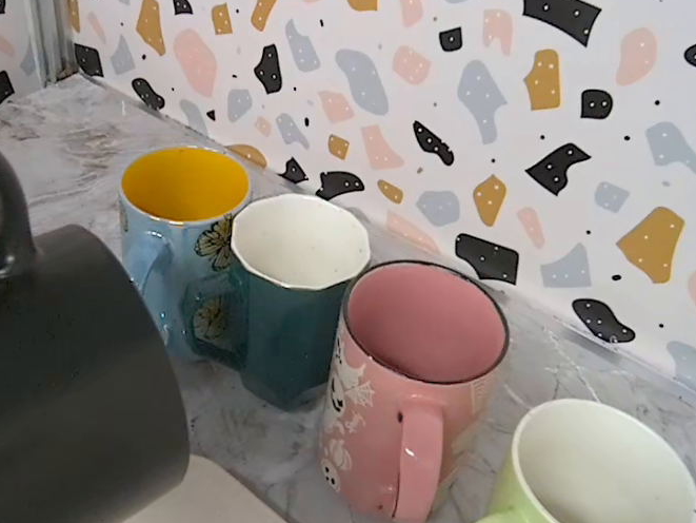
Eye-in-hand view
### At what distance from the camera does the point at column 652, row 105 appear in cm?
50.2 cm

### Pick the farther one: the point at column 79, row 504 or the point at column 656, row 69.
the point at column 656, row 69

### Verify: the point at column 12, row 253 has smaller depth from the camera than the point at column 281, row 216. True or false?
true

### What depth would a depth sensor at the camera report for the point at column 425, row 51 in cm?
57.1 cm

